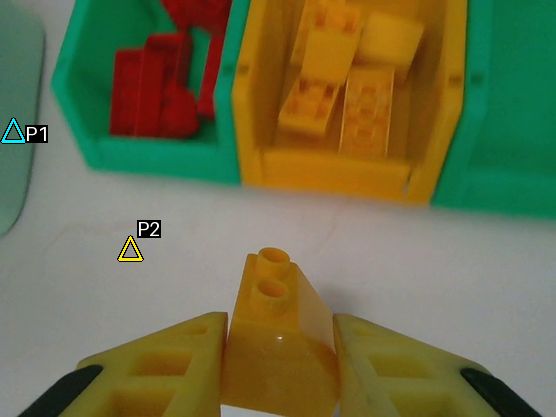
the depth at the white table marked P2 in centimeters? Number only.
26.8

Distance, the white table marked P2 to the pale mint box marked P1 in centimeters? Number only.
14.1

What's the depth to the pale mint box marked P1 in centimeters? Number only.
28.0

